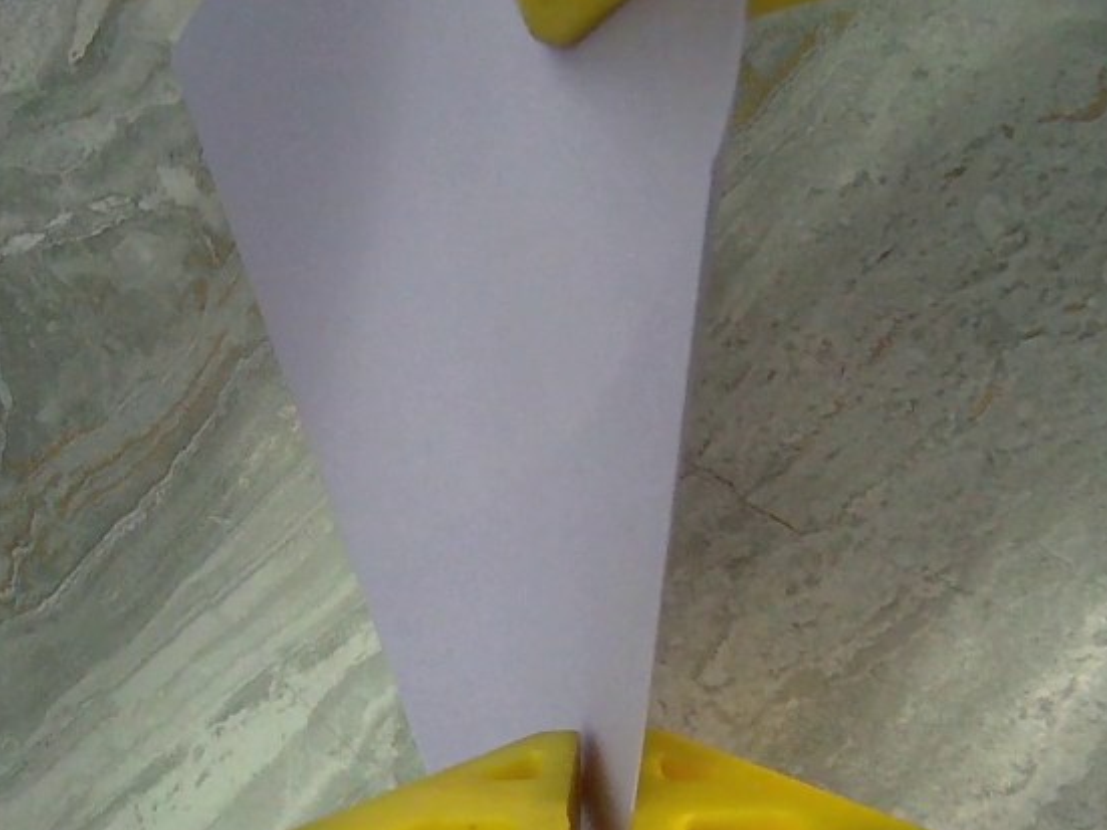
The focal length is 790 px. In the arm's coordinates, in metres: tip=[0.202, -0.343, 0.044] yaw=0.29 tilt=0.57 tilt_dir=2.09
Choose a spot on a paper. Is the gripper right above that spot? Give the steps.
Paper: at (465, 203)
Where the gripper would land: (622, 727)
Offset right in the picture ≈ -0.023 m
Offset up in the picture ≈ 0.082 m
Picture right, in the arm's axes = (cos(yaw), sin(yaw)) = (cos(0.29), sin(0.29)) = (0.958, 0.286)
Picture up, in the arm's axes = (-sin(yaw), cos(yaw)) = (-0.286, 0.958)
Move = offset right * picture right + offset up * picture up = -0.023 * (0.958, 0.286) + 0.082 * (-0.286, 0.958) = (-0.045, 0.072) m
Target = tip + move = (0.202, -0.343) + (-0.045, 0.072) = (0.157, -0.271) m
Distance to move = sqrt((-0.045)^2 + 0.072^2) = 0.085 m
Lined up (within 0.02 m)? 0.085 >= 0.02, so no
